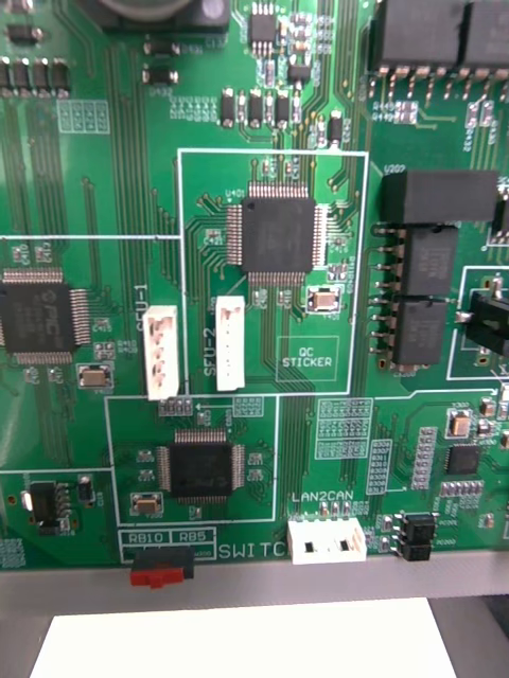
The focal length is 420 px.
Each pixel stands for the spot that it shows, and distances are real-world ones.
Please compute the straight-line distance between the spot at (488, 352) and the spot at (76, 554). 7.6 cm
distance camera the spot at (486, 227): 5.9 cm
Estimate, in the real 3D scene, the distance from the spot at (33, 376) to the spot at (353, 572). 6.5 cm
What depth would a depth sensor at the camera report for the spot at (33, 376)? 6.1 cm
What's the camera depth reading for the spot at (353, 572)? 7.6 cm
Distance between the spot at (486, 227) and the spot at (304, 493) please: 5.0 cm
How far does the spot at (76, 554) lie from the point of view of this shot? 7.1 cm
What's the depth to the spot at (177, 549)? 7.1 cm
